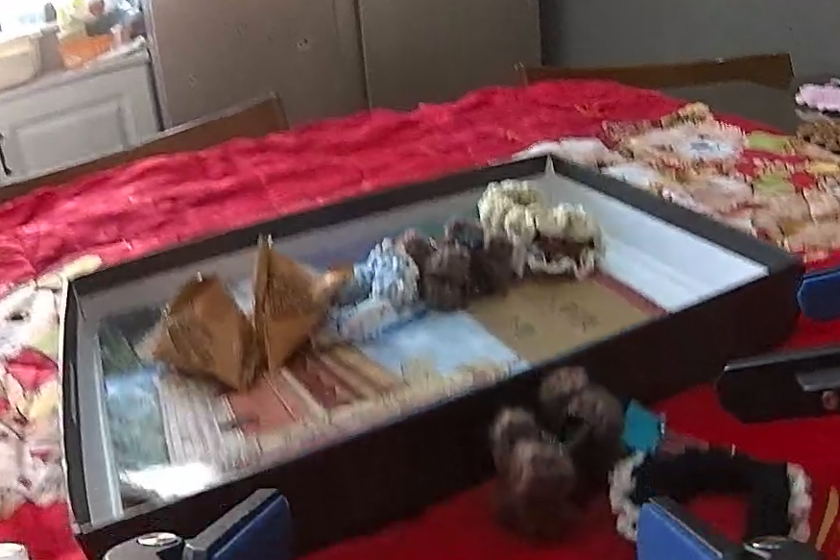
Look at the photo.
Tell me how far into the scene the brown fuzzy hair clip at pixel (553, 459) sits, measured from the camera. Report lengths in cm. 21 cm
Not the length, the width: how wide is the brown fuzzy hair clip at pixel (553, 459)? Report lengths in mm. 54 mm
